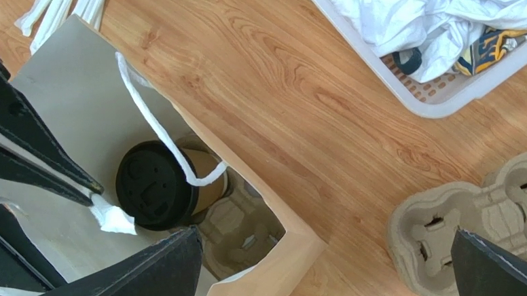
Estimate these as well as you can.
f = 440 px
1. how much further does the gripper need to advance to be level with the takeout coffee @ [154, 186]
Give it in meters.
0.186 m.
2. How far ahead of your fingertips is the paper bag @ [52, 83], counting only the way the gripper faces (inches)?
6.9 in.
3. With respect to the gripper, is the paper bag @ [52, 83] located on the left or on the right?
Left.
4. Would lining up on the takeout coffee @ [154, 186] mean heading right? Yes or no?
No.
